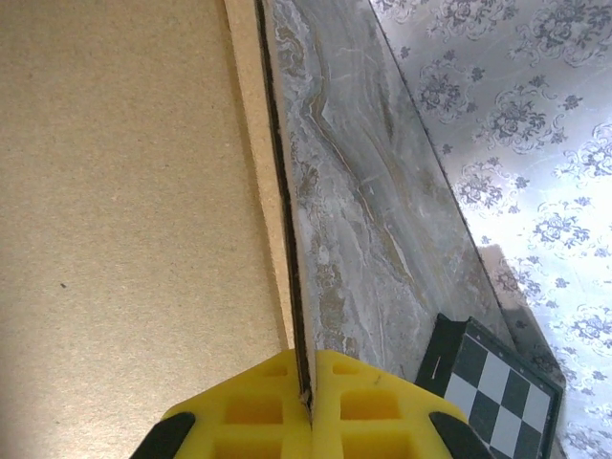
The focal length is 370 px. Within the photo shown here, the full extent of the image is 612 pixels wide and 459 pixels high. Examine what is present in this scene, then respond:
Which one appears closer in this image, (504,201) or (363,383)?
(363,383)

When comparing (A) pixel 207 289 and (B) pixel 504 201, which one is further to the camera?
(B) pixel 504 201

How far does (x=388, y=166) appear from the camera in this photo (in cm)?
39.5

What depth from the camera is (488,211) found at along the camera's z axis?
417 mm

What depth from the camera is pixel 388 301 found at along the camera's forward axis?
14.73 inches

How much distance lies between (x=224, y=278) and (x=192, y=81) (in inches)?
2.34

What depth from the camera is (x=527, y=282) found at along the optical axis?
0.418 m

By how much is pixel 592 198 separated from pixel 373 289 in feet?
0.694

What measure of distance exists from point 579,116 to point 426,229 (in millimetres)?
169

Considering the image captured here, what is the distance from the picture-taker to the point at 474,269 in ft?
1.452

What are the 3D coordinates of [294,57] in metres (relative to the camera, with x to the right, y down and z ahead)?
(-0.013, -0.163, 0.352)

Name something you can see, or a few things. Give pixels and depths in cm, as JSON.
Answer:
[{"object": "checkerboard", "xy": [497, 392], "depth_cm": 37.8}]

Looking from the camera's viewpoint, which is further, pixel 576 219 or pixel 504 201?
pixel 504 201

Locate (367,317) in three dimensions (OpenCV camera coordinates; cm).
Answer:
(5.8, 8.5, 36.0)

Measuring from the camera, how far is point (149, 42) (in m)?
0.103

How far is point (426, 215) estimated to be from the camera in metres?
0.413

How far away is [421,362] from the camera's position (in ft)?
1.266
